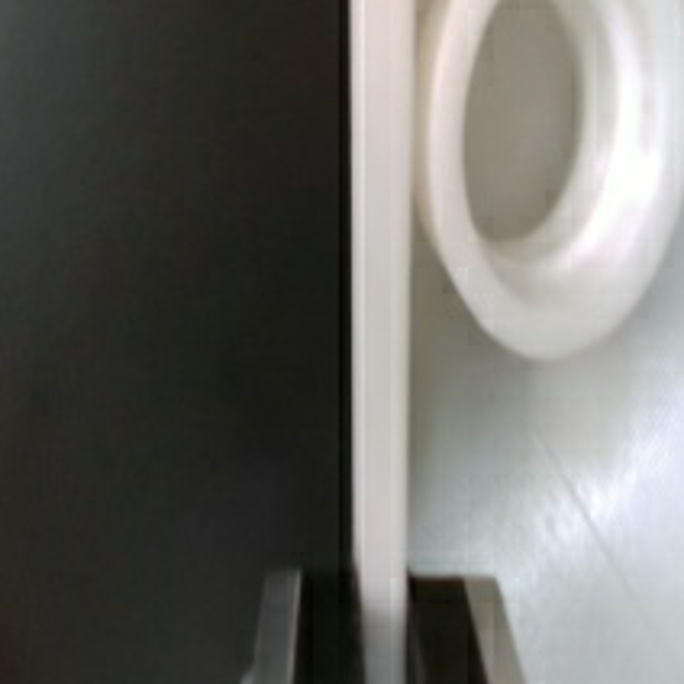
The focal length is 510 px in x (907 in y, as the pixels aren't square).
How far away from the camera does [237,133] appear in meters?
0.095

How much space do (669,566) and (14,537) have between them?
4.97 inches

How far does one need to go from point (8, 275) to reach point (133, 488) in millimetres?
33

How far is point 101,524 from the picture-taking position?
10.5 cm

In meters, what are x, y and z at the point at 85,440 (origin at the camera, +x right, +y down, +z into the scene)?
(-0.051, 0.011, 0.102)

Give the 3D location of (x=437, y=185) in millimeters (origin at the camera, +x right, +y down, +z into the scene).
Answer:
(13, -12, 70)

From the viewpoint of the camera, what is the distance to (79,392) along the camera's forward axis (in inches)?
3.97

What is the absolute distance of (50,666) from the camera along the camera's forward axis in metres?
0.109

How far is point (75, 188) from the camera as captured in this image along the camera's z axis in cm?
9.5

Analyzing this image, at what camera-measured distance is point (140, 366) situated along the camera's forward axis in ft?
0.330

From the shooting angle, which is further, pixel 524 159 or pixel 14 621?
pixel 14 621

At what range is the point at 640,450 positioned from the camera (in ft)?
0.288

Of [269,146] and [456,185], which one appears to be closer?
[456,185]

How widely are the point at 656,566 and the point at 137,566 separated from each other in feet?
0.329

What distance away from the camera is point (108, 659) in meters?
0.110

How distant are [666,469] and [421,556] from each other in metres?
0.043

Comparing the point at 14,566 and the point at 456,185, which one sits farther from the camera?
the point at 14,566
